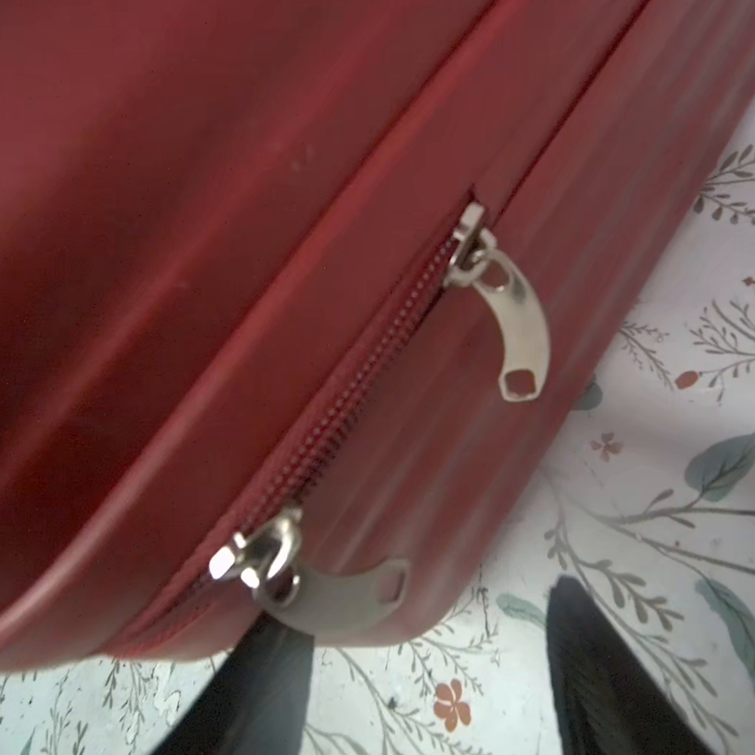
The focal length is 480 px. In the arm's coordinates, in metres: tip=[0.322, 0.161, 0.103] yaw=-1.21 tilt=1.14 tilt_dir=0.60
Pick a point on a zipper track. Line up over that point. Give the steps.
Zipper track: at (343, 411)
Going straight down, the gripper lands at: (560, 648)
Error right in the picture ≈ 0.003 m
Error up in the picture ≈ 0.022 m
Picture right, in the arm's axes = (cos(yaw), sin(yaw)) = (cos(-1.21), sin(-1.21)) = (0.353, -0.936)
Picture up, in the arm's axes = (-sin(yaw), cos(yaw)) = (0.936, 0.353)
Move = error right · picture right + error up · picture up = 0.003 · (0.353, -0.936) + 0.022 · (0.936, 0.353) = (0.022, 0.005) m
New position = tip + move = (0.322, 0.161) + (0.022, 0.005) = (0.344, 0.166) m
Distance to move = √(0.022² + 0.005²) = 0.023 m
Already lined up (within 0.02 m)? 0.023 ≥ 0.02, so no
